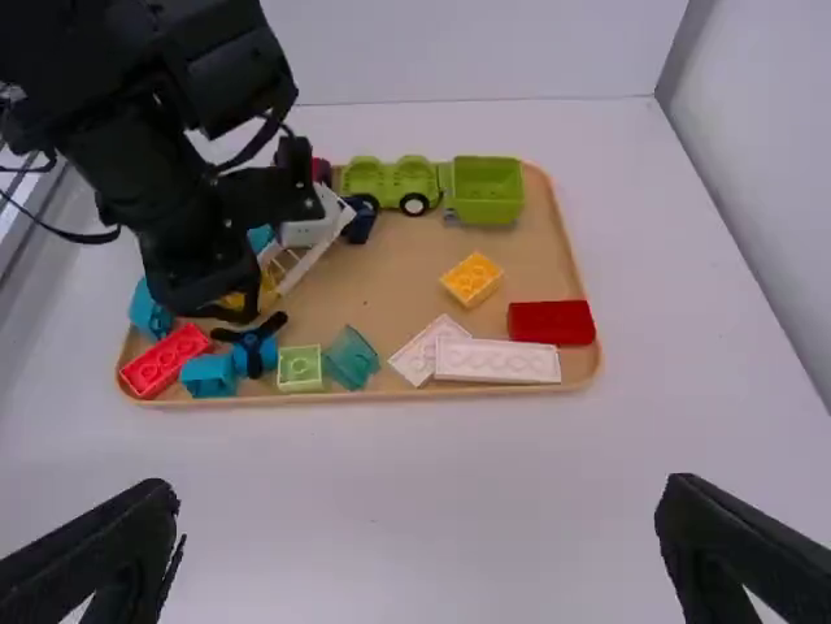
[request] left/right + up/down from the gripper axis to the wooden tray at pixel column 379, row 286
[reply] 3.5cm left, then 10.0cm down
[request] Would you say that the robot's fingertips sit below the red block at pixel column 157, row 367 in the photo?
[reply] yes
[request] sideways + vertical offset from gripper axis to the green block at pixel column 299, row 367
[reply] 9.1cm left, then 12.8cm down
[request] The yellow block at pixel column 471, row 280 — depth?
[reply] 43.4cm
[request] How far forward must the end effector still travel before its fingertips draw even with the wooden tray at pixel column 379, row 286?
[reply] 34.9cm
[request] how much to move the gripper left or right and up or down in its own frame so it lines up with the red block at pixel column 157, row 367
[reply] 20.3cm left, then 13.3cm down
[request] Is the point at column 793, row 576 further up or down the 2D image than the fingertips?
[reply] down
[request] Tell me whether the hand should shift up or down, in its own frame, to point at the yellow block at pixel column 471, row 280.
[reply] down
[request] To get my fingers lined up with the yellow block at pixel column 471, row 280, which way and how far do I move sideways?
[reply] 4.4cm right
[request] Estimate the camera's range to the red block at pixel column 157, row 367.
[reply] 39.3cm
